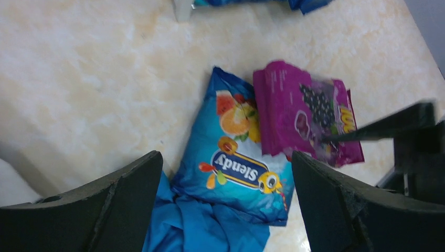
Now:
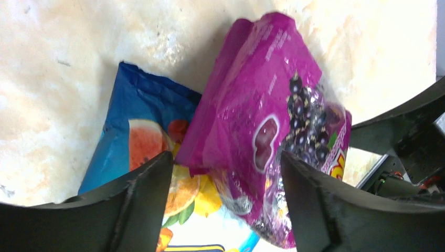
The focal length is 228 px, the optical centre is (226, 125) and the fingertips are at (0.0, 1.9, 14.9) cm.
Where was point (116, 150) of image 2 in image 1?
[211, 105]
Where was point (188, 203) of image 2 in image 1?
[245, 131]
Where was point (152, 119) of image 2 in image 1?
[227, 91]
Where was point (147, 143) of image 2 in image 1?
[224, 102]
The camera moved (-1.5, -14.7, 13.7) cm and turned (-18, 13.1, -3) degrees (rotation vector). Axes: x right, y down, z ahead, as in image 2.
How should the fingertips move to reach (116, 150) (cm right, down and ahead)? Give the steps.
Match in image 1: (211, 105)
Lens distortion: small
Corrected for the turn = (211, 105) rotated by (18, -13.1, 3) degrees = (156, 23)
Disparity in y = 23 - 150 = -127 px
Pixels from centre = 23 - 125 = -102 px
Depth = (focal length * move down - pixels from centre * move ahead) / disparity = (228 * (-14.7) - (-102) * 13.7) / (-127) = (-3351.6 - (-1397.4)) / (-127) = -1954.2 / (-127) = 15.4 cm
Right of the camera = (x - centre x) * depth / focal length = (116 - 226) * 15.4 / 228 = -7.4 cm
Down from the camera = (y - centre y) * depth / focal length = (150 - 125) * 15.4 / 228 = 1.7 cm
Offset = (right, down, depth) - fingertips = (-7.4, 1.7, 15.4) - (0.0, 1.9, 14.9) = (-7.4, -0.2, 0.5) cm
Between the fingers? no
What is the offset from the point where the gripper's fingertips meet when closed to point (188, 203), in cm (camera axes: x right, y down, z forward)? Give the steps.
Match in image 1: (245, 131)
Lens distortion: small
Corrected for the turn = (245, 131) rotated by (18, -13.1, 3) degrees = (193, 57)
Disparity in y = 57 - 203 = -146 px
Pixels from centre = 57 - 125 = -68 px
Depth = (focal length * move down - pixels from centre * move ahead) / disparity = (228 * (-14.7) - (-68) * 13.7) / (-146) = (-3351.6 - (-931.6)) / (-146) = -2420 / (-146) = 16.6 cm
Right of the camera = (x - centre x) * depth / focal length = (188 - 226) * 16.6 / 228 = -2.8 cm
Down from the camera = (y - centre y) * depth / focal length = (203 - 125) * 16.6 / 228 = 5.7 cm
Offset = (right, down, depth) - fingertips = (-2.8, 5.7, 16.6) - (0.0, 1.9, 14.9) = (-2.8, 3.8, 1.7) cm
Between the fingers? no
